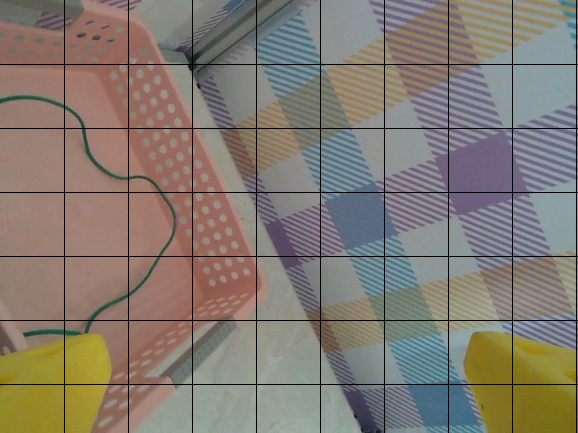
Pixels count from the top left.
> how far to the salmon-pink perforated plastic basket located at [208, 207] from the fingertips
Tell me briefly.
roughly 28.2 centimeters
